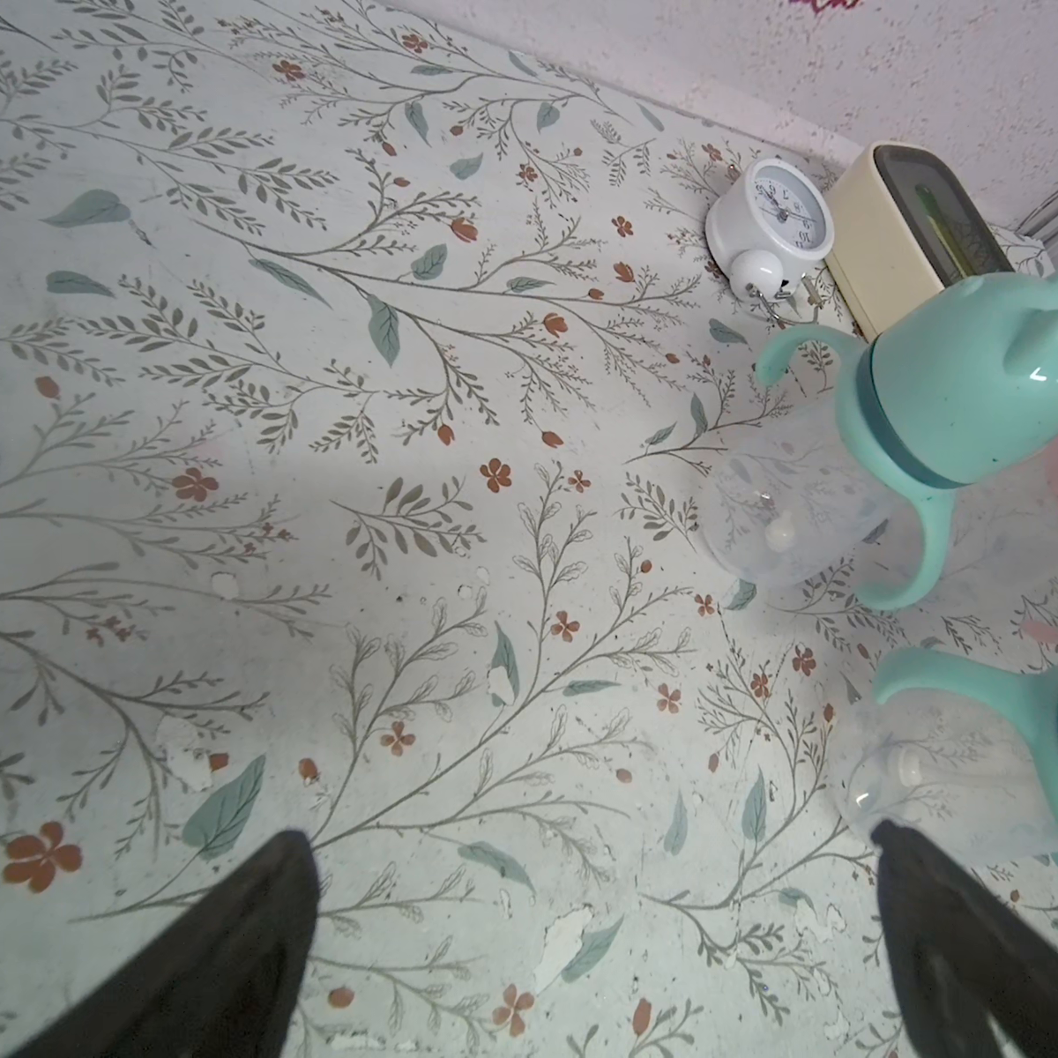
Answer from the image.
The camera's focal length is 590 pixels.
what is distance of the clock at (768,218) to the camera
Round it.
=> ~41 centimeters
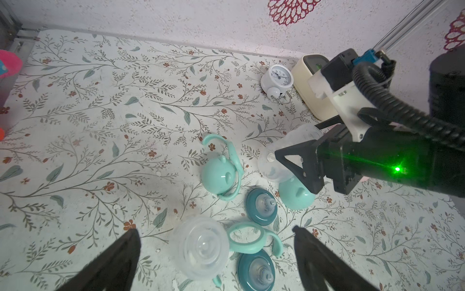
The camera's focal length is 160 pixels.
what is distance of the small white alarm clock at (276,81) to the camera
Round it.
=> ~46 centimeters
